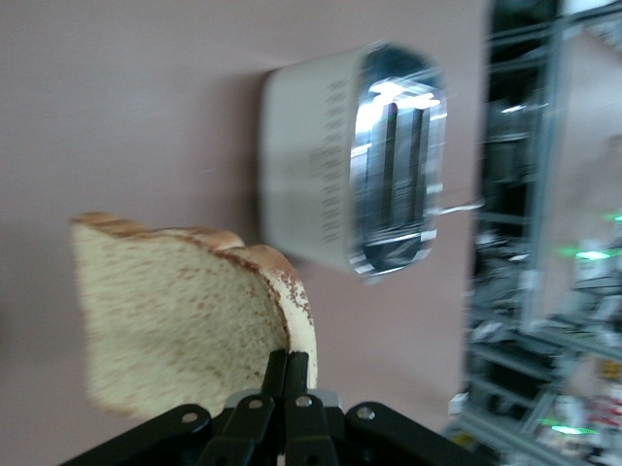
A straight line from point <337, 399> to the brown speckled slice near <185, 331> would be 85 mm long.
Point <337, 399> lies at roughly 128 mm from the camera.
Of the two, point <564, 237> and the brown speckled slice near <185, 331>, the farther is point <564, 237>.
